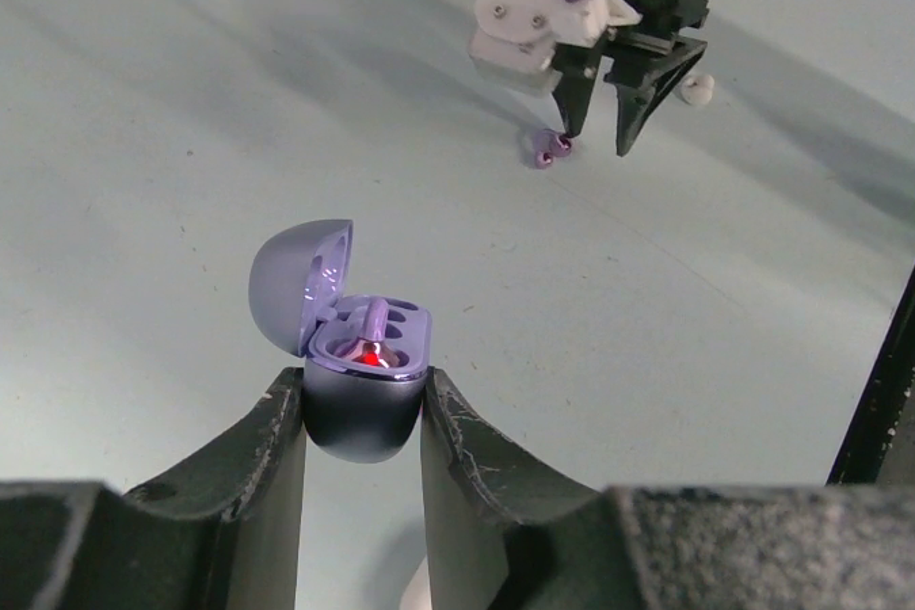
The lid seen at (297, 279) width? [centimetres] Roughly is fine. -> 2 cm
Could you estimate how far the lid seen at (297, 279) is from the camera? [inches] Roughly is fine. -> 5 in
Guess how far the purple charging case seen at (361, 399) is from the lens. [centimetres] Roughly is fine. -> 12 cm
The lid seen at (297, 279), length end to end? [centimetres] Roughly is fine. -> 3 cm
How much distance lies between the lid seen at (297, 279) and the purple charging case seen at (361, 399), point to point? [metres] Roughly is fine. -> 0.03 m
